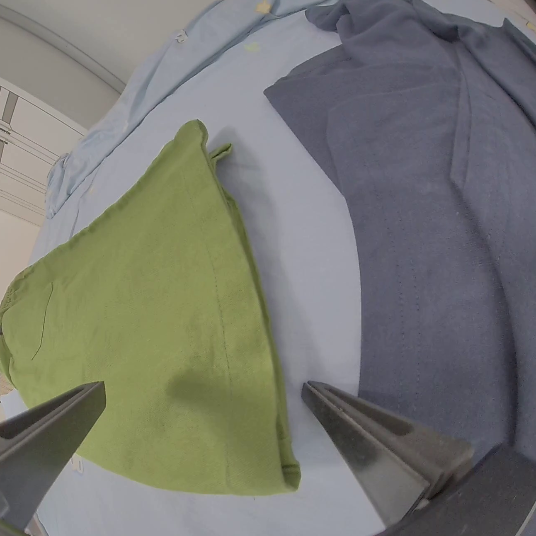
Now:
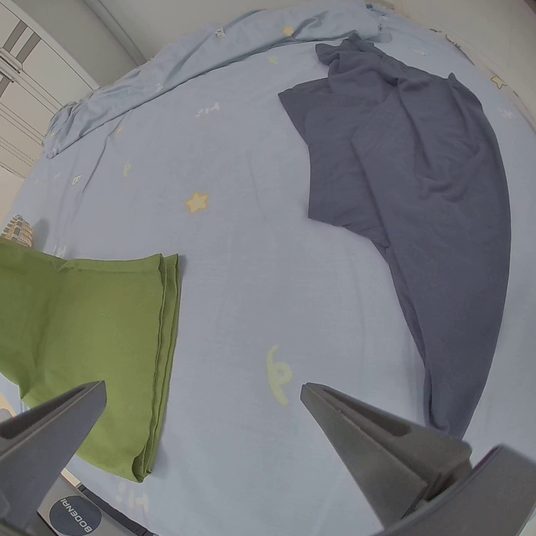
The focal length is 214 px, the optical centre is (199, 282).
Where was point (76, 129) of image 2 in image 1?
[64, 189]
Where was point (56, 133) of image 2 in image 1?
[52, 191]
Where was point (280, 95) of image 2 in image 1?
[268, 91]
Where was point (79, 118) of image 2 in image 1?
[67, 174]
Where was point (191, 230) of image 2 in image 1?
hidden
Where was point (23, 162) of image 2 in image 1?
[41, 216]
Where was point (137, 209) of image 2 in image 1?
hidden
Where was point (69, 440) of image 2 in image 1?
on the gripper
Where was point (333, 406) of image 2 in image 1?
on the gripper
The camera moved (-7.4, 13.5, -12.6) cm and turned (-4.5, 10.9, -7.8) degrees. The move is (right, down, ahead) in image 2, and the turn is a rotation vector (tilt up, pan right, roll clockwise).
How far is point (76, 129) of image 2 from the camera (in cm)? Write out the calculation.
Same point in image 1: (64, 189)
Lens distortion: too large to triangulate
Estimated depth ≈ 67.8 cm
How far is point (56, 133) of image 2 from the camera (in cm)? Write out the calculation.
Same point in image 1: (52, 191)
Lens distortion: too large to triangulate
Estimated depth ≈ 79.1 cm
